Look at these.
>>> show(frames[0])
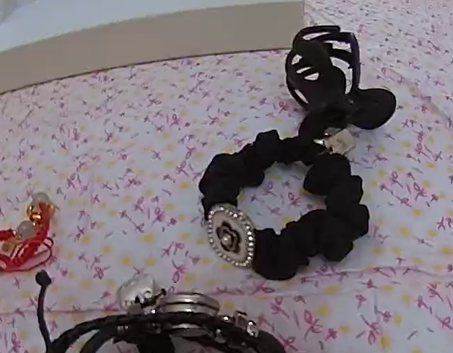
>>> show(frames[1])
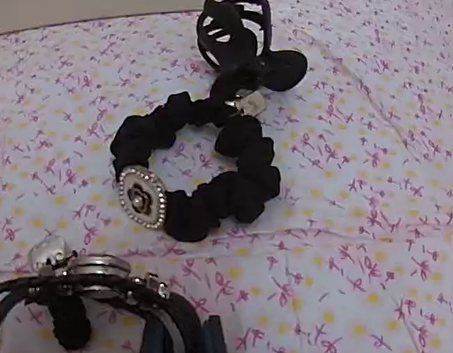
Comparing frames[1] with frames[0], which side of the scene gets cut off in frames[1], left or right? left
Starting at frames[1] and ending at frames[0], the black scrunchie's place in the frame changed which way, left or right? right
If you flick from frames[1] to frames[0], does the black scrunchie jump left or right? right
